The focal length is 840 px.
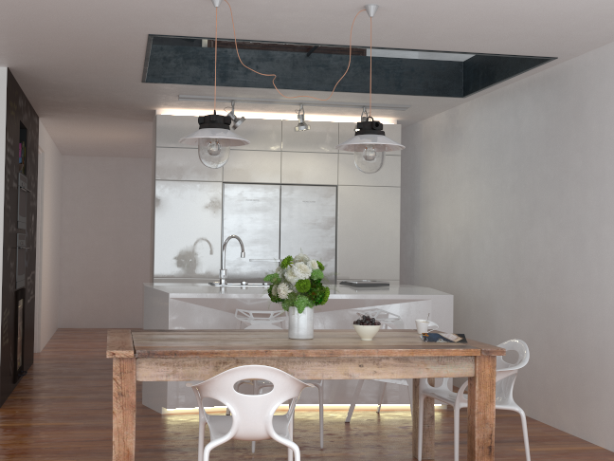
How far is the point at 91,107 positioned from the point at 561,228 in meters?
4.43

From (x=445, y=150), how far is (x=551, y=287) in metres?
2.28

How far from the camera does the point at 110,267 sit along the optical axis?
1217 centimetres

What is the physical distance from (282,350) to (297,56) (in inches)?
141

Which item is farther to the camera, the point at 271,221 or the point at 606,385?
the point at 271,221

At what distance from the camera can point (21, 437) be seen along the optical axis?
16.9ft

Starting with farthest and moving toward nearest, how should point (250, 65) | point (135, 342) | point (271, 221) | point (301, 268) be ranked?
point (271, 221) → point (250, 65) → point (301, 268) → point (135, 342)

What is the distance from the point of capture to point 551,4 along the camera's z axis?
4.49 m

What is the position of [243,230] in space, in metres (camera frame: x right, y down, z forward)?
(-0.61, 0.00, 7.99)

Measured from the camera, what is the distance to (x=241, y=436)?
3609mm

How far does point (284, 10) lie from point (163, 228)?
3.62 m

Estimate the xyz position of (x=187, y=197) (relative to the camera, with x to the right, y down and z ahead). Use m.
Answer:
(-1.13, -0.31, 7.87)

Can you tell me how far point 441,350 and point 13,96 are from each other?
162 inches

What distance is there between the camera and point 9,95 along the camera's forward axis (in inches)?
245

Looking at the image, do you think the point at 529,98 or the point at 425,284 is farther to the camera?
the point at 425,284

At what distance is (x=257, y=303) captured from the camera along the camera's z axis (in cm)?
608

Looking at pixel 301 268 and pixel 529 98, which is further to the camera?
pixel 529 98

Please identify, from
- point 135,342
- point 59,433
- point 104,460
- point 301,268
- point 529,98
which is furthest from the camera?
point 529,98

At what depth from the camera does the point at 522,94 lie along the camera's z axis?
6.43 m

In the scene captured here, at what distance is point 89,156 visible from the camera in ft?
39.8

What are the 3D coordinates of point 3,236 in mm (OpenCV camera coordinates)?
(-2230, 46, 6059)

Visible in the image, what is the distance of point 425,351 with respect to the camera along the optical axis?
13.2ft

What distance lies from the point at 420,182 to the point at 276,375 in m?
5.26
